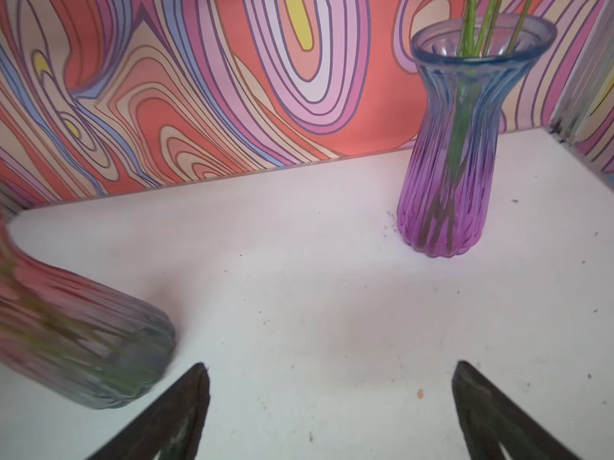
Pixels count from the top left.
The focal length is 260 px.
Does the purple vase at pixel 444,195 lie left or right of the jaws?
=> right
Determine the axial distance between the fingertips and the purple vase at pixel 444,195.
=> roughly 20.3 cm
